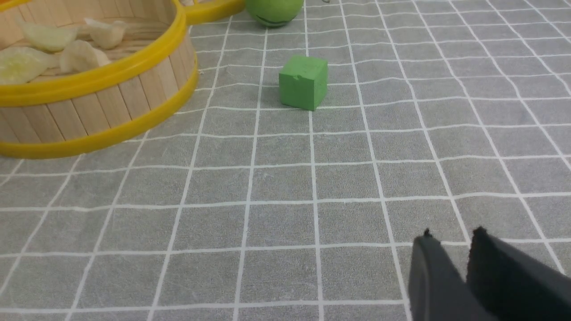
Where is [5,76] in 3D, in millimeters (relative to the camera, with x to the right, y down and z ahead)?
(-258, -83, 363)

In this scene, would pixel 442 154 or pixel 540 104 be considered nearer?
pixel 442 154

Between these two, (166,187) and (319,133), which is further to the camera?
(319,133)

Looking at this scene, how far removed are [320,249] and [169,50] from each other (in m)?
0.216

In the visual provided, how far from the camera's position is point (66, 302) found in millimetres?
242

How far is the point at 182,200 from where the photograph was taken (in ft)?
0.976

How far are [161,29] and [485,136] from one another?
1.096 feet

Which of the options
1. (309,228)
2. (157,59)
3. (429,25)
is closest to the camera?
(309,228)

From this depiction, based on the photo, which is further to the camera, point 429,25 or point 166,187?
point 429,25

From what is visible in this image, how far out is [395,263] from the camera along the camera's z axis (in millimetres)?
249

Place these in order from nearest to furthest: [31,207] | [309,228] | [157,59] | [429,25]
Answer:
[309,228]
[31,207]
[157,59]
[429,25]

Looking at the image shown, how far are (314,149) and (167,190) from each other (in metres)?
0.119

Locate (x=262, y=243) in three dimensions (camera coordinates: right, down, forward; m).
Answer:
(-0.021, 0.049, 0.266)

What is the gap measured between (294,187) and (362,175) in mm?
52

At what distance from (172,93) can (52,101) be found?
0.313ft

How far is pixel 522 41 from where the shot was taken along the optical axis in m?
0.440

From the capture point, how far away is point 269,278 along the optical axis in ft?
0.807

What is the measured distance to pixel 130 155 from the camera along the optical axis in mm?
336

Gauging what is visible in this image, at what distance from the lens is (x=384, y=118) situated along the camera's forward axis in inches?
14.02

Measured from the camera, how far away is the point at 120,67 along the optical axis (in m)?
0.313

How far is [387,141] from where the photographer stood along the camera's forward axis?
0.333 metres

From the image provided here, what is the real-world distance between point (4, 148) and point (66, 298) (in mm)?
171

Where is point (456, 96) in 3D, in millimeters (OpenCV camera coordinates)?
(150, -66, 374)
